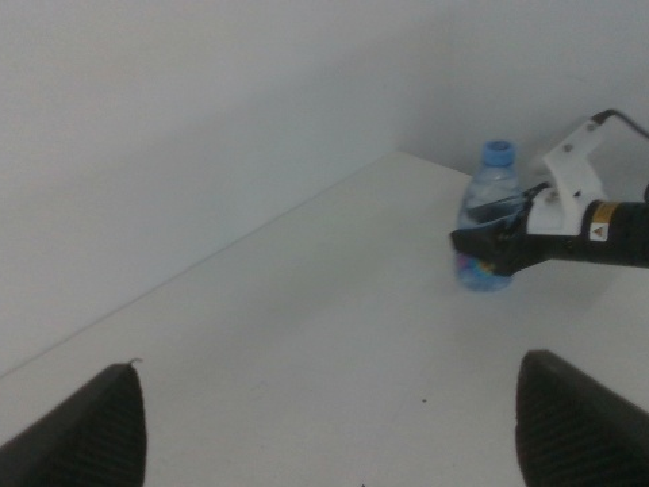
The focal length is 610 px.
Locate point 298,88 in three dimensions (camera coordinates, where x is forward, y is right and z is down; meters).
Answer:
(0.751, -0.032, -0.190)

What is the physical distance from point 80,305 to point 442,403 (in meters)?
0.398

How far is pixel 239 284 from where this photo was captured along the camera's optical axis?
714mm

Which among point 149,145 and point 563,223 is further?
point 149,145

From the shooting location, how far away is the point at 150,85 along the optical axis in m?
0.615

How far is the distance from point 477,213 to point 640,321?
7.34 inches

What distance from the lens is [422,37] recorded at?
0.866m

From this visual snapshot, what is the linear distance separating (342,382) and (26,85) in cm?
38.9

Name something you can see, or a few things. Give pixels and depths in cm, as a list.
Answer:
- white bracket (573, 165): 52.5 cm
- bottle (488, 217): 61.9 cm

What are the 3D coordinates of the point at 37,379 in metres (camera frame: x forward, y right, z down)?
(0.633, -0.297, 0.141)

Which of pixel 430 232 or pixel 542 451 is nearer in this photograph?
pixel 542 451

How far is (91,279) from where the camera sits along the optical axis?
66.3cm

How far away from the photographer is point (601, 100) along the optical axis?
834 mm

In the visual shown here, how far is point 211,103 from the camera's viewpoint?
2.210ft

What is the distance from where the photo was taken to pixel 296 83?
74.5 cm

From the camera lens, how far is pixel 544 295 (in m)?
0.642

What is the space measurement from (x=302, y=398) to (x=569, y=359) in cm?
25.2

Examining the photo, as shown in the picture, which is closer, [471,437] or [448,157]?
[471,437]
